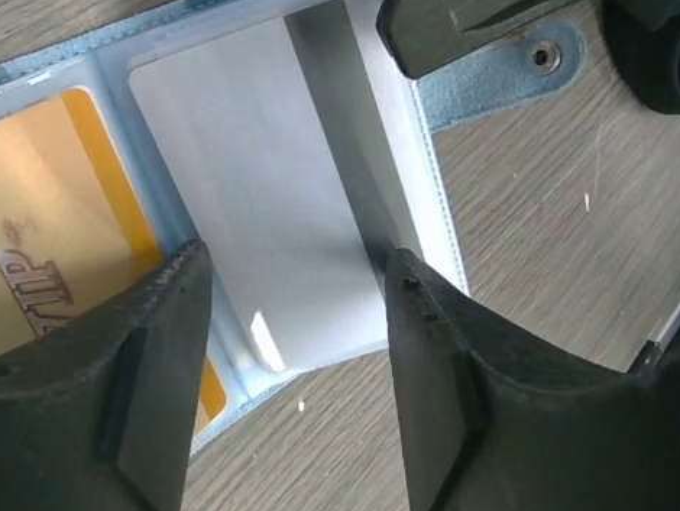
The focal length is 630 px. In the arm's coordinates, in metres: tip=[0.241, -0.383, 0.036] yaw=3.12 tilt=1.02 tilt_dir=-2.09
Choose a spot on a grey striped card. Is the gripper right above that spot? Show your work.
Grey striped card: at (256, 180)
Where the gripper would land: (281, 255)
Gap right in the picture ≈ -0.007 m
Gap up in the picture ≈ 0.019 m
Picture right, in the arm's axes = (cos(yaw), sin(yaw)) = (cos(3.12), sin(3.12)) = (-1.000, 0.022)
Picture up, in the arm's axes = (-sin(yaw), cos(yaw)) = (-0.022, -1.000)
Move = gap right × picture right + gap up × picture up = -0.007 × (-1.000, 0.022) + 0.019 × (-0.022, -1.000) = (0.007, -0.019) m
Goal = tip + move = (0.241, -0.383) + (0.007, -0.019) = (0.248, -0.402) m
Length of the move = √(0.007² + (-0.019)²) = 0.02025 m
Lined up (within 0.02 m)? 0.02025 ≥ 0.02, so no
